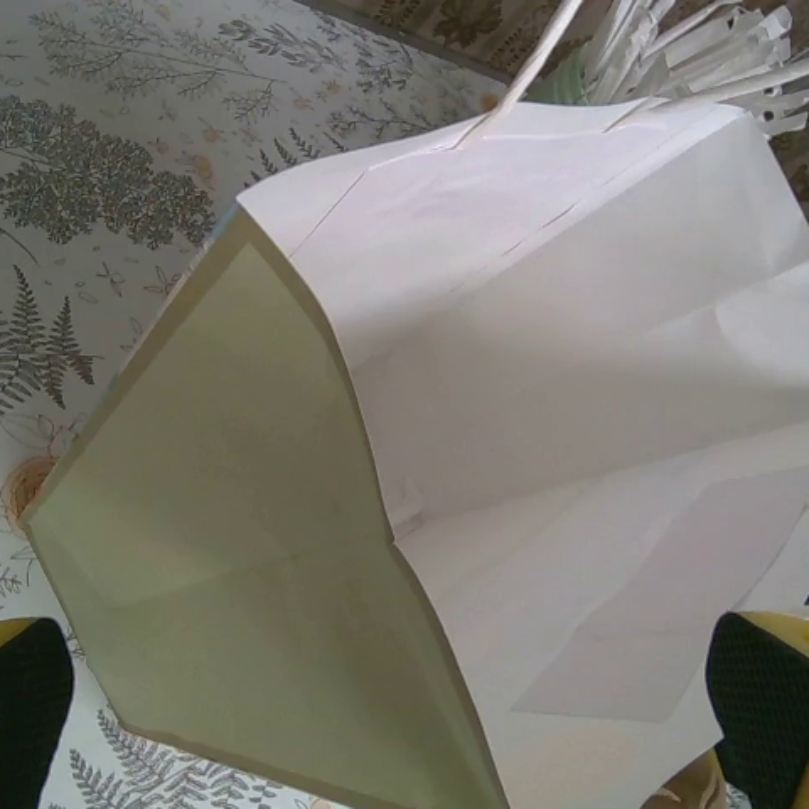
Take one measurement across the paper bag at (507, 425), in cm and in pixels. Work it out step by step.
Actual size ≈ 24.3 cm
Endpoints: (269, 776), (723, 108)
Size in the image = √((723 − 269)² + (776 − 108)²) = 808 px
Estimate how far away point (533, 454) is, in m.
0.338
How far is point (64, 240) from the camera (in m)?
0.355
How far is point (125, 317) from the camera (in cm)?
36.0
